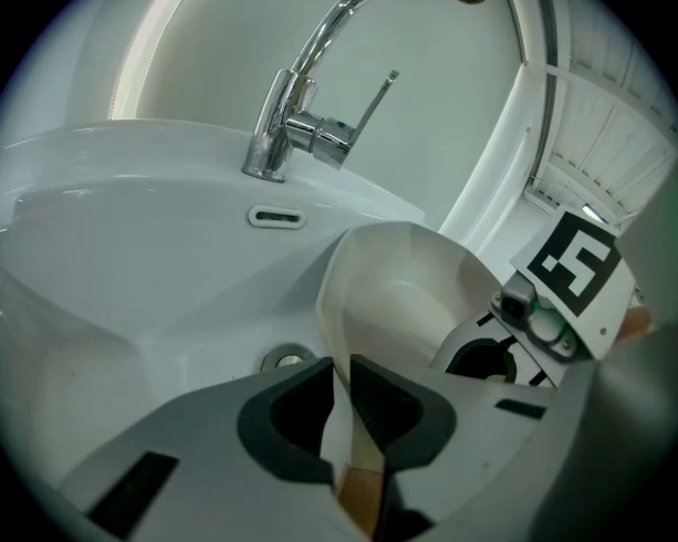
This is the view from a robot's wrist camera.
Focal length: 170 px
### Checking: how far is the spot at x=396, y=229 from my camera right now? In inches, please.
10.0 in

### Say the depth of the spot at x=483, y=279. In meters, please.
0.233 m

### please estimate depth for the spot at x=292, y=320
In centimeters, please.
19.2 cm

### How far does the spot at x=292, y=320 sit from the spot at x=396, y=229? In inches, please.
8.0 in

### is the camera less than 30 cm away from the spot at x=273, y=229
Yes

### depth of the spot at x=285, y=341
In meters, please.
0.175 m

